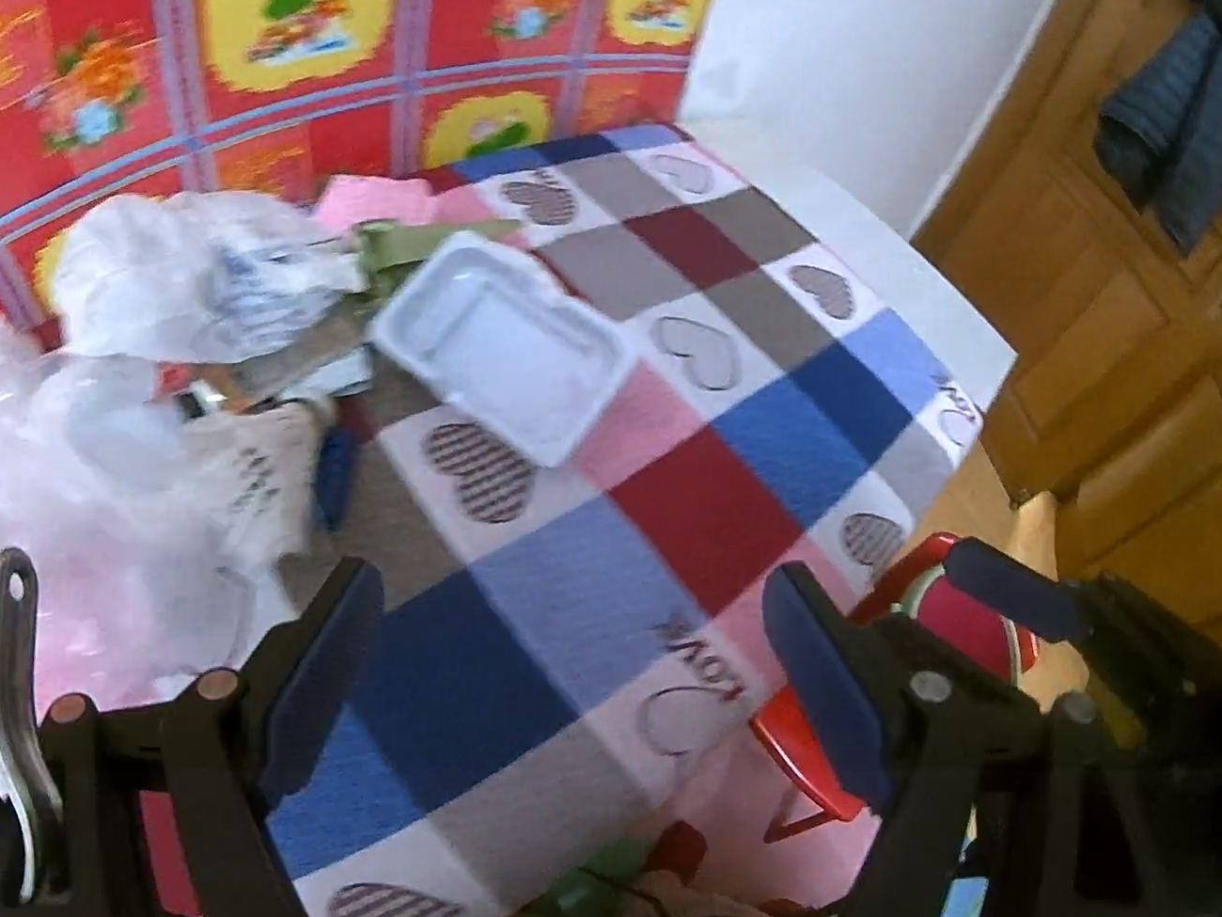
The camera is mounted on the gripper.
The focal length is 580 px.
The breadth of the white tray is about 76 mm.
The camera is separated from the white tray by 290 mm.
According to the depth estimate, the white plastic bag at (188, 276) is 211 mm from the camera.
